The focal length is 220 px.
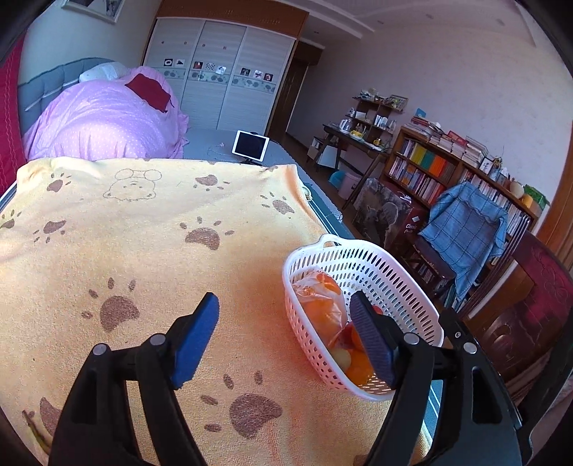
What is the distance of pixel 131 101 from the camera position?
0.834m

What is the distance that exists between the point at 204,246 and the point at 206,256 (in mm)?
17

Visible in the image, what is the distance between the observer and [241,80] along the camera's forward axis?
9.396ft

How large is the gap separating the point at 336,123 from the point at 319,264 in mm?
3696

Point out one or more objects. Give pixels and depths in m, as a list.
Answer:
- white basket (394, 283): 0.254 m
- yellow paw-print towel (125, 251): 0.214 m

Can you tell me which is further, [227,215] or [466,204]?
[466,204]

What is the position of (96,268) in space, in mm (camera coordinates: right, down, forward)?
(-213, 36, 180)

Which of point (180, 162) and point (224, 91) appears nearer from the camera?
point (180, 162)

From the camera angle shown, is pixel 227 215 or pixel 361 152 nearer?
pixel 227 215

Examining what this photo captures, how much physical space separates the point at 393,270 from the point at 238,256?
19.9 cm

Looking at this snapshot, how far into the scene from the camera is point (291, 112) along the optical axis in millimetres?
5042

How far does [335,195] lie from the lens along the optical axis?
8.748 ft

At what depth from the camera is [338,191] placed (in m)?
2.760

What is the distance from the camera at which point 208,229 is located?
0.949 feet

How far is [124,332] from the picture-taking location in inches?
5.96

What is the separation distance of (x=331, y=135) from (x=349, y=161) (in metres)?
0.474

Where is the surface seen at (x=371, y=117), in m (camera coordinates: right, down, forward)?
(1.195, -1.628, 2.533)

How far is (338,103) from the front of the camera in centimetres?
326.0
